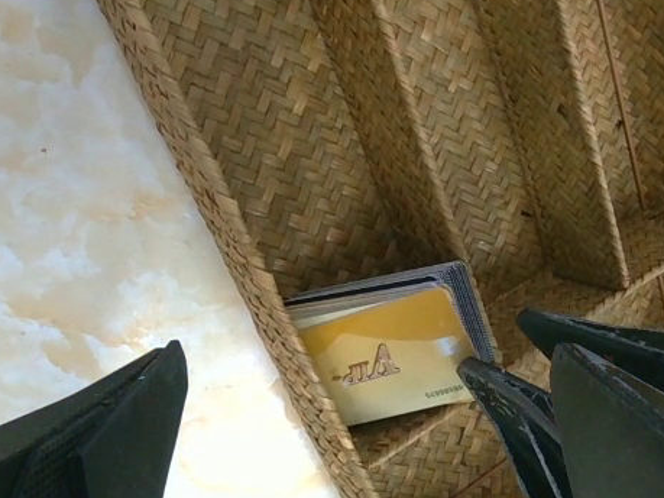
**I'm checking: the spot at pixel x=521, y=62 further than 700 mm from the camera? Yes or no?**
no

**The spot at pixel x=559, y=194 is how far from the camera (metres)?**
roughly 0.333 m

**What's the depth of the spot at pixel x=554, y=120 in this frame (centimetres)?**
roughly 31.1 cm

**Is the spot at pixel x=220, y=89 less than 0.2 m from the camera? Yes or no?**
no

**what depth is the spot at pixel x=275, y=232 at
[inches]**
roughly 11.9 in

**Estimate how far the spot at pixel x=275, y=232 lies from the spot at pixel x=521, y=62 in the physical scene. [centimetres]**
roughly 14.9 cm

